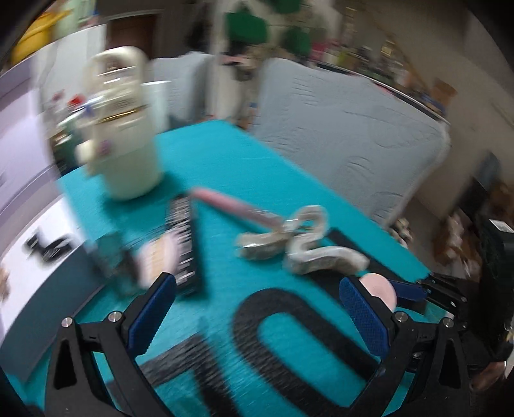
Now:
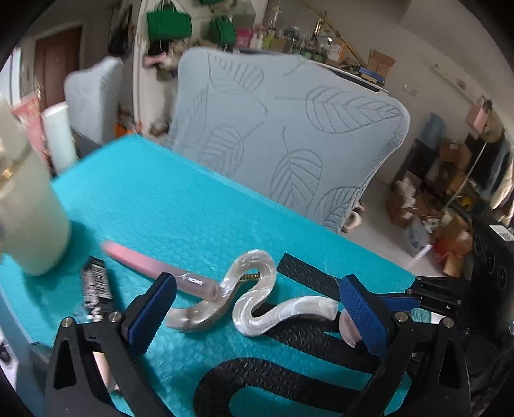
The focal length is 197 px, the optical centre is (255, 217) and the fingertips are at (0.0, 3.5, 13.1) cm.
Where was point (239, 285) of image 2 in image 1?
[298, 230]
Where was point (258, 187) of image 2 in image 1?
[322, 179]
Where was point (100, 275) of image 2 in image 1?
[187, 204]
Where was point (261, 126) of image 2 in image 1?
[329, 132]
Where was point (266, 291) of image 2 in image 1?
[318, 236]
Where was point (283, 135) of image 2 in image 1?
[346, 143]
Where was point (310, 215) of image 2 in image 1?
[359, 207]
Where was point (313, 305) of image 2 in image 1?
[349, 254]
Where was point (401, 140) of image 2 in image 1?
[440, 158]
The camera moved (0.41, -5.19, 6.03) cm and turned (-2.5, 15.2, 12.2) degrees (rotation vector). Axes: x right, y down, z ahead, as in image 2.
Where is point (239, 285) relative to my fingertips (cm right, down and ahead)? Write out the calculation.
Match in image 1: (298, 230)
Lens distortion: small
Corrected for the turn = (298, 230) rotated by (2.5, -15.2, -12.2) degrees = (246, 218)
Disparity in y = 218 − 285 = -67 px
Pixels from centre = 218 − 217 = 1 px
Depth = (focal length × move down − pixels from centre × move ahead) / disparity = (197 × (-5.19) − 1 × 6.03) / (-67) = (-1022.43 − 6.03) / (-67) = -1028.46 / (-67) = 15.4 cm
Right of the camera ≈ -1.3 cm
Down from the camera ≈ 5.6 cm
Offset = (right, down, depth) − fingertips = (-1.3, 5.6, 15.4) − (0.0, 3.5, 13.1) = (-1.3, 2.1, 2.3) cm
Between the fingers? no
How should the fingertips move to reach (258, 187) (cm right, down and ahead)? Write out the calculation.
Match in image 1: (322, 179)
Lens distortion: too large to triangulate
Estimated depth ≈ 32.8 cm
Right of the camera = (x − centre x) × depth / focal length = (258 − 255) × 32.8 / 197 = 0.5 cm
Down from the camera = (y − centre y) × depth / focal length = (187 − 217) × 32.8 / 197 = -5.0 cm
Offset = (right, down, depth) − fingertips = (0.5, -5.0, 32.8) − (0.0, 3.5, 13.1) = (0.5, -8.5, 19.7) cm
Between the fingers? no
